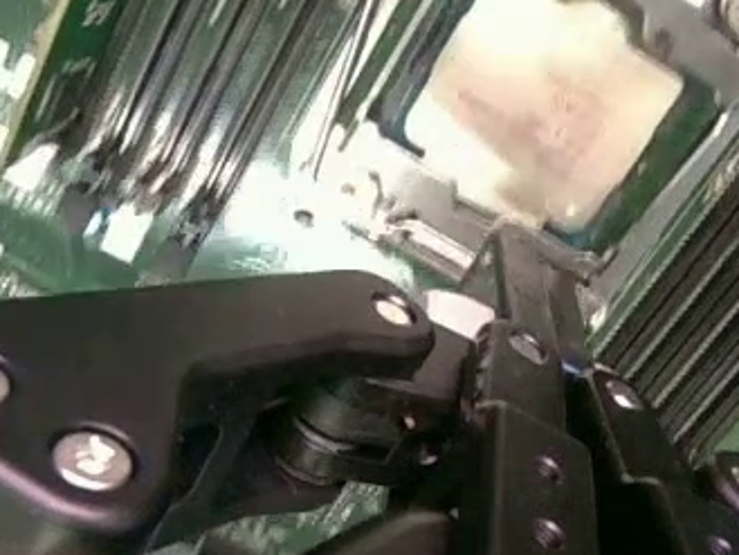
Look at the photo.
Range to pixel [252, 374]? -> 0.093 meters
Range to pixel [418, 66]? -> 0.175 meters
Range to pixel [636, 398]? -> 0.128 meters
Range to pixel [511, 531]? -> 0.078 meters
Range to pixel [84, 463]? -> 0.070 meters
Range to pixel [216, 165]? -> 0.190 meters
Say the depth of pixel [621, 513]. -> 0.101 meters
